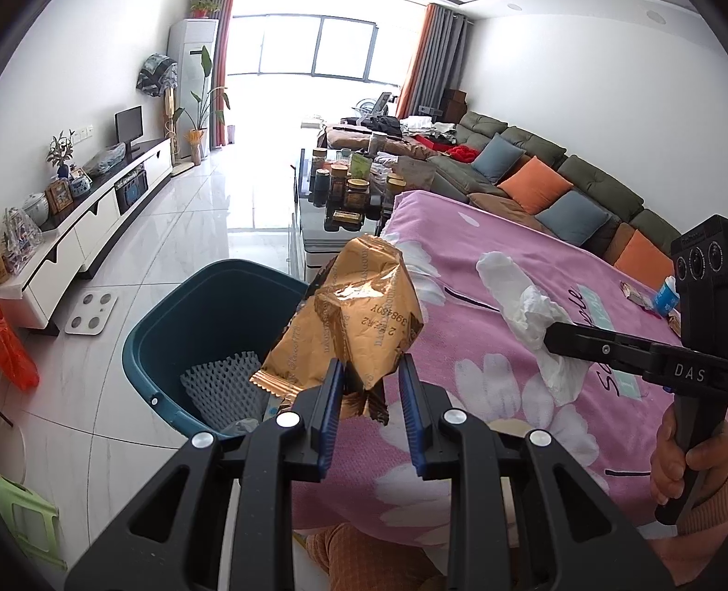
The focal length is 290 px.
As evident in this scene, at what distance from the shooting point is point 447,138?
2461 millimetres

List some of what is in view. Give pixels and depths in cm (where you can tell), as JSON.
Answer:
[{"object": "white foam net", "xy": [223, 386]}, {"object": "crinkled gold snack wrapper", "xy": [353, 316], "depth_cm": 12.6}, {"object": "teal trash bin", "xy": [181, 316], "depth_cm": 27.1}]

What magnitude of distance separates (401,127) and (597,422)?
3109mm

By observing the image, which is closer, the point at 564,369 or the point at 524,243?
the point at 564,369

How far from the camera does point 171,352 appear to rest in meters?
0.263

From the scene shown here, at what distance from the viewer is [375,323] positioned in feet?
0.398

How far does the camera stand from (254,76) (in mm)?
3269

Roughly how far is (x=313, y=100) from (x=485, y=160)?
3.289 metres

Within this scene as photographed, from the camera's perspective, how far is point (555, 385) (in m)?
0.136

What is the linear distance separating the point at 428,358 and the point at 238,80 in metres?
5.008

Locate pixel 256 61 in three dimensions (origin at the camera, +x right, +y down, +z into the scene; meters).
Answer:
(-1.754, -3.745, 3.162)

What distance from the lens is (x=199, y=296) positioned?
0.950 feet

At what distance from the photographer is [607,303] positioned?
1.015ft

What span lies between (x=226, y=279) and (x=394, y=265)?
243 mm

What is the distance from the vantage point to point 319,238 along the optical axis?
0.913 metres

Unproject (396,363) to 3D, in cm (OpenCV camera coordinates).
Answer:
(1.3, 2.8, 11.3)

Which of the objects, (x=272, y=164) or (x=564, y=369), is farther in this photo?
(x=272, y=164)

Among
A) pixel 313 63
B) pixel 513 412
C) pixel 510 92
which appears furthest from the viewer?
pixel 313 63
